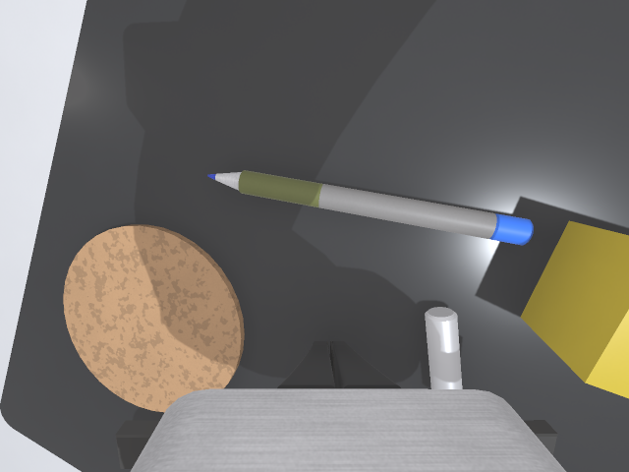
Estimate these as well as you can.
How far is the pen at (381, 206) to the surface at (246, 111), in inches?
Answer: ~2.7 in
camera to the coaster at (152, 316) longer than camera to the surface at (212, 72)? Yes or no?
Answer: Yes.
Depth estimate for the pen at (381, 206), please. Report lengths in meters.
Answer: About 0.120 m.
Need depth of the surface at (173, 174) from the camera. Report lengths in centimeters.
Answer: 14.5 cm.
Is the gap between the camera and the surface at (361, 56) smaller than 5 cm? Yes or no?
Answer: No.
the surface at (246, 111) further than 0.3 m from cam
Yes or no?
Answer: No.
